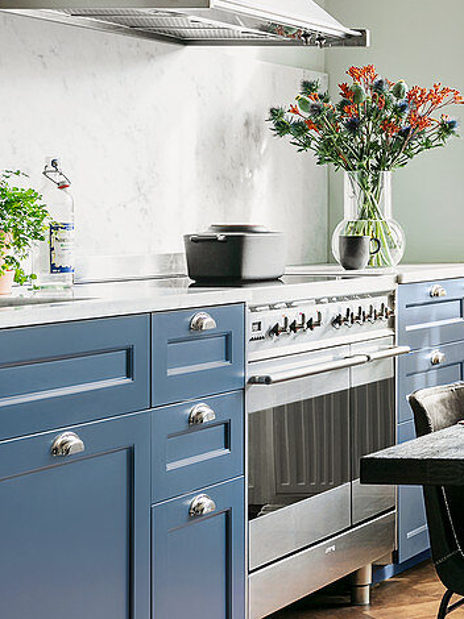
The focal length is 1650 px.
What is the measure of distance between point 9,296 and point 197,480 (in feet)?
2.16

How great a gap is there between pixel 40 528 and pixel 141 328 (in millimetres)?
539

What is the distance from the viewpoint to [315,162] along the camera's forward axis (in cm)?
590

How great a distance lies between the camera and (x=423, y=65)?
603cm

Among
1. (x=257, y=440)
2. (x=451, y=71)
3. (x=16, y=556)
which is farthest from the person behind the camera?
(x=451, y=71)

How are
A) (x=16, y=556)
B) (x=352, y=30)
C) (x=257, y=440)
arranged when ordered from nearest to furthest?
(x=16, y=556) < (x=257, y=440) < (x=352, y=30)

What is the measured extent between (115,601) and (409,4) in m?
3.28

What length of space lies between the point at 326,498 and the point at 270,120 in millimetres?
1556

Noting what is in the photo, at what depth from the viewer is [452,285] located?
5394 millimetres

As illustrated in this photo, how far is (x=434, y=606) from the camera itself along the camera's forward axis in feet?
15.8

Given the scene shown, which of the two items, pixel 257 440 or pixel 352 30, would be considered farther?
pixel 352 30

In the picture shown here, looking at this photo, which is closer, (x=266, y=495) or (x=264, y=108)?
(x=266, y=495)

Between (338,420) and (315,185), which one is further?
(315,185)

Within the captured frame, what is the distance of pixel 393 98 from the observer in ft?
17.5

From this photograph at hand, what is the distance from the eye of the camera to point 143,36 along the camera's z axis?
468cm

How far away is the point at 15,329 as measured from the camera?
3.01 metres

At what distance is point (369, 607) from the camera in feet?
15.8

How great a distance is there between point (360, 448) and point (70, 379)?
166 centimetres

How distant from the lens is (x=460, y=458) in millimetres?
2454

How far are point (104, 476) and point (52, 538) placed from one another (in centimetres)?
24

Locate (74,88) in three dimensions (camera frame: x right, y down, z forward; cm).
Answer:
(-42, -58, 433)

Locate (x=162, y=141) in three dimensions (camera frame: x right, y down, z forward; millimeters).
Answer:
(-203, -493, 4810)

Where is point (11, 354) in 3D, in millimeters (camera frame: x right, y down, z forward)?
(-401, 82, 3000)
